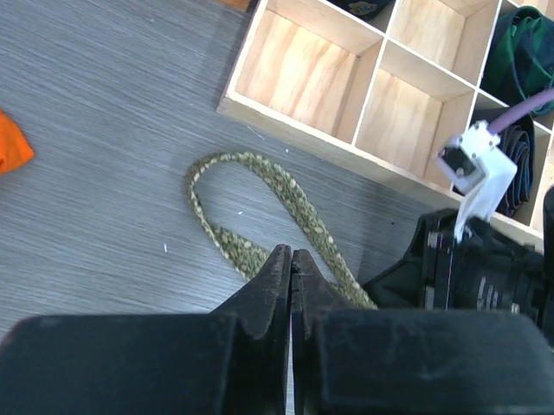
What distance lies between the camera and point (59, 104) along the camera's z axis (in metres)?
0.30

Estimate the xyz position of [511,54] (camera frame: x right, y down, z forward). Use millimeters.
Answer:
(226, -148, 347)

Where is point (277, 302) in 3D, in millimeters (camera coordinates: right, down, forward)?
(0, 23, 89)

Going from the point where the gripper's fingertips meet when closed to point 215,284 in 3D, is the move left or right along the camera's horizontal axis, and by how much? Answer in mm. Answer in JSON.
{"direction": "left", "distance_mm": 57}

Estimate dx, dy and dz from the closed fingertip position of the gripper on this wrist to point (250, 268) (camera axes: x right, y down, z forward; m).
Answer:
(-0.028, 0.035, 0.182)

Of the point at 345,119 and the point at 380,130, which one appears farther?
the point at 380,130

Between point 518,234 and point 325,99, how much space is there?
24.7cm

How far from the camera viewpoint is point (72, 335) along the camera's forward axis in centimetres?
3.4

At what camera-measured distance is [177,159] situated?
32.1cm

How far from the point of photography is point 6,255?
11.18 inches

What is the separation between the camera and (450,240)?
9.79 inches

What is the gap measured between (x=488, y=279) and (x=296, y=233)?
16.4cm

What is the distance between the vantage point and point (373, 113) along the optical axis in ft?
1.22

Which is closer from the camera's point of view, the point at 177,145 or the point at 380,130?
the point at 177,145

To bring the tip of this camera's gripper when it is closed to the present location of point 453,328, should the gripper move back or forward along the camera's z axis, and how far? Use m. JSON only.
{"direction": "back", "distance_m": 0.117}

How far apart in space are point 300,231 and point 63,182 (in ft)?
0.65

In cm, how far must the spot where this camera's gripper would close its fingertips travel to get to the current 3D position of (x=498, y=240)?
19.0

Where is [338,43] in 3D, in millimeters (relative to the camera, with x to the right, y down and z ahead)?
(60, -158, 357)

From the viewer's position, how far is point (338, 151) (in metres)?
0.32

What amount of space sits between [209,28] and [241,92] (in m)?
0.06

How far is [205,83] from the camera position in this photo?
1.081 feet

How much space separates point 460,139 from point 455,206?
0.423 feet

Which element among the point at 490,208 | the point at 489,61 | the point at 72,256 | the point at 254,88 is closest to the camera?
the point at 490,208

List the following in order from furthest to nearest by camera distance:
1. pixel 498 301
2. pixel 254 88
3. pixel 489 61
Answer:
pixel 489 61 → pixel 254 88 → pixel 498 301

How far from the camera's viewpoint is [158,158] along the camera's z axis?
316mm

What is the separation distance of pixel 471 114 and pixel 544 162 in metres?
0.10

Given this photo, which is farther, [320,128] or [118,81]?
[320,128]
